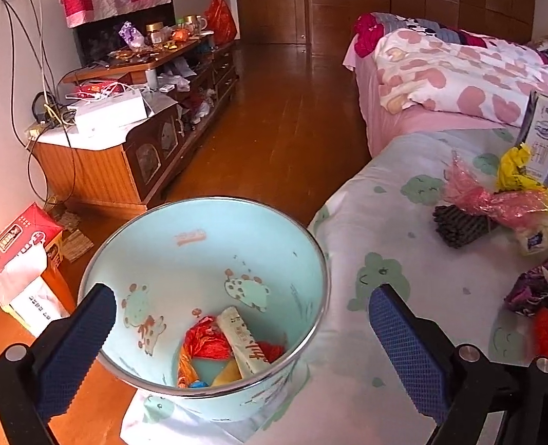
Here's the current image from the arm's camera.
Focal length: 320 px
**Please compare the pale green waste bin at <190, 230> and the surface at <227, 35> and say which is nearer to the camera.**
Out of the pale green waste bin at <190, 230> and the surface at <227, 35>, closest to the camera is the pale green waste bin at <190, 230>.

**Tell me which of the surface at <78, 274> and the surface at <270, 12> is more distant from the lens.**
Between the surface at <78, 274> and the surface at <270, 12>, the one lying at greater depth is the surface at <270, 12>.

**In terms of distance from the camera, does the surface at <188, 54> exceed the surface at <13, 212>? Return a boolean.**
true

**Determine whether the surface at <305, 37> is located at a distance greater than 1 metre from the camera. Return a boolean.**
true

